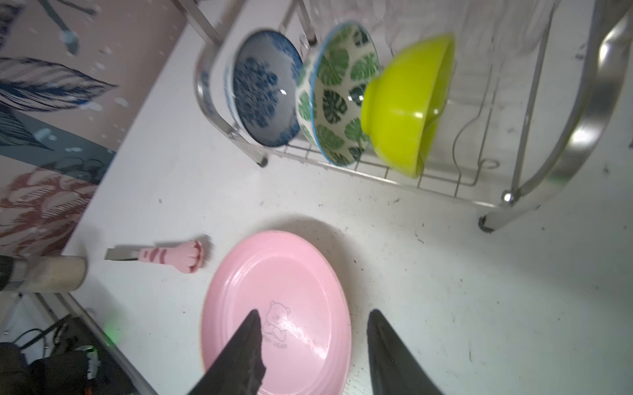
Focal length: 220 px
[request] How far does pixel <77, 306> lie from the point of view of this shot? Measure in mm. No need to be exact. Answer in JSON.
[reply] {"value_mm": 416}
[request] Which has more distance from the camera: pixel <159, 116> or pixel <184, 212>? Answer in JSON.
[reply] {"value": "pixel <159, 116>"}
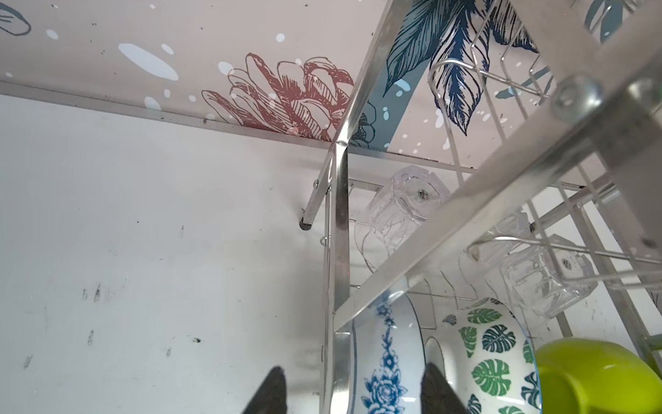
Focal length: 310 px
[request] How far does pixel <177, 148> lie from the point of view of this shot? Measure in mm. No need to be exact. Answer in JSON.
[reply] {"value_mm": 412}
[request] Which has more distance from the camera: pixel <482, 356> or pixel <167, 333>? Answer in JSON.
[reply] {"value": "pixel <167, 333>"}
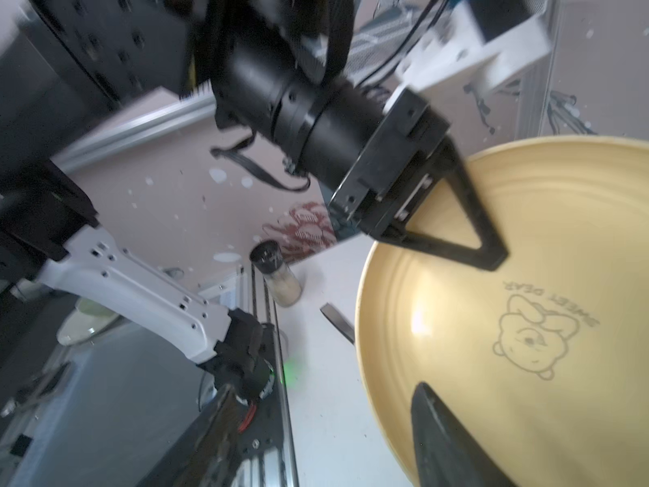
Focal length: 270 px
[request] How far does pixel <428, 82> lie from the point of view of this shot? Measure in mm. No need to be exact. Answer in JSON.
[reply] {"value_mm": 146}
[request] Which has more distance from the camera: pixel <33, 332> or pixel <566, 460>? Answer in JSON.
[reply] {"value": "pixel <33, 332>"}
